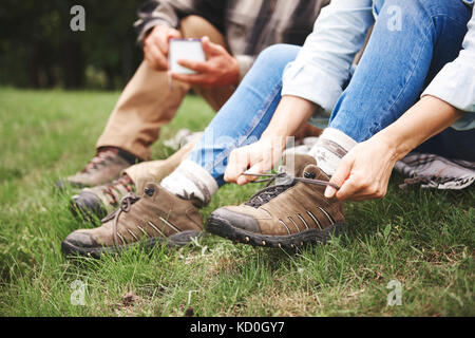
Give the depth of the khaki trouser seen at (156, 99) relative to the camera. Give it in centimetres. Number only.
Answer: 171.4
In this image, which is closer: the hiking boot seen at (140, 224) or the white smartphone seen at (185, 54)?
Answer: hiking boot
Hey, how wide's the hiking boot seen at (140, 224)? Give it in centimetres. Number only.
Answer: 10.4
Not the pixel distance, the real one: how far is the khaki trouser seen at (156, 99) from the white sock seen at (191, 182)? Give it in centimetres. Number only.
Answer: 50.5
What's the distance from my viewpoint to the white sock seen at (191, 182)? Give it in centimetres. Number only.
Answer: 127.0
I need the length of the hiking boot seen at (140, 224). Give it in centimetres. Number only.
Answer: 27.3
